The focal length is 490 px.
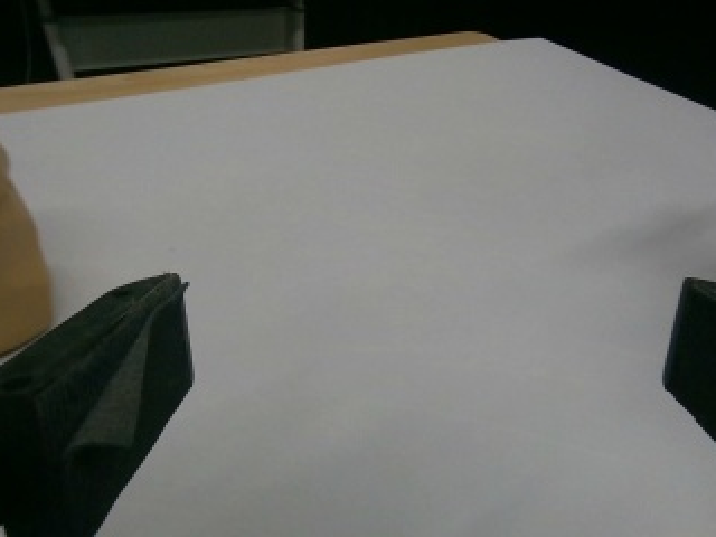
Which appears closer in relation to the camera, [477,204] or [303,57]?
[477,204]

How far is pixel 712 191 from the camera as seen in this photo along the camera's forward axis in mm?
339

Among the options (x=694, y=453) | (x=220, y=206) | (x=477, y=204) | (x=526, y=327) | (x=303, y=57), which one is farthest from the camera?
(x=303, y=57)

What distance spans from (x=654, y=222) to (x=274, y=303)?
0.801 ft

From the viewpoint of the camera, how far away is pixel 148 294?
0.079 m

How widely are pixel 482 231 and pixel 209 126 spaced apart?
203mm

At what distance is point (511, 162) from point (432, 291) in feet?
0.514

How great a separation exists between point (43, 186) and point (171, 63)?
1.513 meters

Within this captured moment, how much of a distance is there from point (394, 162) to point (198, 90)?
0.572 feet

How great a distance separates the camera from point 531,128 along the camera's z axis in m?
0.388

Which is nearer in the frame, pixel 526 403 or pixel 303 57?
pixel 526 403

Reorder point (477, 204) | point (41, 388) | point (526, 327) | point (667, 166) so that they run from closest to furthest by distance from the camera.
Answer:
point (41, 388), point (526, 327), point (477, 204), point (667, 166)

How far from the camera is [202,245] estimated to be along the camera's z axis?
0.249 metres

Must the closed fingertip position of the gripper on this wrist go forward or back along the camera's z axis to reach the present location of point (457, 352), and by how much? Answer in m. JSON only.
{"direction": "forward", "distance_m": 0.097}

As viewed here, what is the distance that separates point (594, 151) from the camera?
36.8cm

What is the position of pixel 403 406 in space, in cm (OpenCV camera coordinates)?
(1.8, 5.3, 18.8)

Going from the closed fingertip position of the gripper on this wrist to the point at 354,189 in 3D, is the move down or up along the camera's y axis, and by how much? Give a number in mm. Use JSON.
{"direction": "up", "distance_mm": 57}

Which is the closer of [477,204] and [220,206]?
[220,206]

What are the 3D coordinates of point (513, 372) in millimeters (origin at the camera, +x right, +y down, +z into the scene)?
(67, 44, 204)

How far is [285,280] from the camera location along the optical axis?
0.771 feet

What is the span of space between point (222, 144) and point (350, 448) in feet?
0.752

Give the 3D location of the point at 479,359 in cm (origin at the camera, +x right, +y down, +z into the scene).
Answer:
(5.3, 3.9, 20.8)

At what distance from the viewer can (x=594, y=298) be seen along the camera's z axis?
0.243m

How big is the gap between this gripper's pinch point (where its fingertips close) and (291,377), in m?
0.097

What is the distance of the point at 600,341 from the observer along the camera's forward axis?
0.221 metres

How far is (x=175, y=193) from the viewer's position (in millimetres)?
280

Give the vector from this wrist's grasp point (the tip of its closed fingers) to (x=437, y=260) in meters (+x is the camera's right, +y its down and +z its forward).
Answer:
(0.028, -0.012, 0.143)
